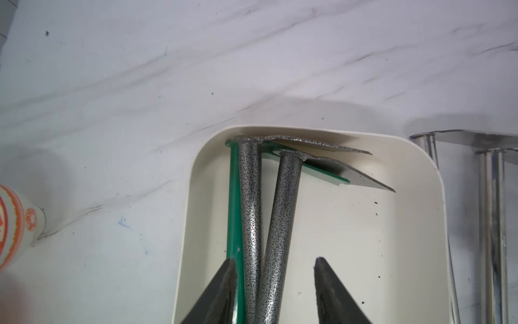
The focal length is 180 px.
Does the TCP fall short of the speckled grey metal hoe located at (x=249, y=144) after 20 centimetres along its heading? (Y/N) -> N
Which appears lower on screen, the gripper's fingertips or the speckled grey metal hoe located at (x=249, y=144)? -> The gripper's fingertips.
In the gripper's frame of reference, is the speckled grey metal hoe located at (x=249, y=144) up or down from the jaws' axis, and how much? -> 2.4 centimetres up.
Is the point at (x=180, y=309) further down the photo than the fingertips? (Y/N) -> Y.
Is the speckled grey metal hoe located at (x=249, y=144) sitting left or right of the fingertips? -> Left.
